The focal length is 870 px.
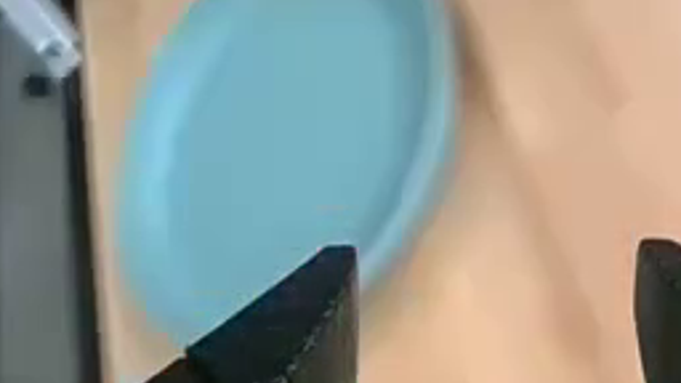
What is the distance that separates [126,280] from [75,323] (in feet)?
0.137

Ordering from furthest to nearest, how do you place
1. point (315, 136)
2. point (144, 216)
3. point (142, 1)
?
1. point (142, 1)
2. point (144, 216)
3. point (315, 136)

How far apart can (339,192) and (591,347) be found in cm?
12.5

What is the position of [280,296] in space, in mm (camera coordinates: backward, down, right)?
(-89, 10, -6)

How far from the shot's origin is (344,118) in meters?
0.354

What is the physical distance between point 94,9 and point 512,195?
1.099 feet

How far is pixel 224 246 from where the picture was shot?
0.381m

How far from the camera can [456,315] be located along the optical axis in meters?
0.291

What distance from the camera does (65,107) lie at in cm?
51.6

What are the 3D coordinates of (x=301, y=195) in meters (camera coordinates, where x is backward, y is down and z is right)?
(-0.359, 0.001, -0.015)

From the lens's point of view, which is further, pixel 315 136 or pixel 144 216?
pixel 144 216

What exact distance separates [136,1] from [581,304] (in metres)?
0.334

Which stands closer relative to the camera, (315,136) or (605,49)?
(605,49)

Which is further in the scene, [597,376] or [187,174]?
[187,174]

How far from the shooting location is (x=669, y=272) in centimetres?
9.2

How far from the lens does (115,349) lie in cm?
41.2

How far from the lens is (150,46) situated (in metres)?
0.473

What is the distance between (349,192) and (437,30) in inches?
2.81

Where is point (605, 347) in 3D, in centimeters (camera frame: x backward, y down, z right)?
(-25.3, 4.6, 7.8)

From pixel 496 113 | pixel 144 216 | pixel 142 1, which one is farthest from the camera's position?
pixel 142 1

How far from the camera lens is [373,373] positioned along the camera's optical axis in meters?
0.308

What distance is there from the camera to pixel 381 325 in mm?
312

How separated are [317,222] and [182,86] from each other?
12.2 cm
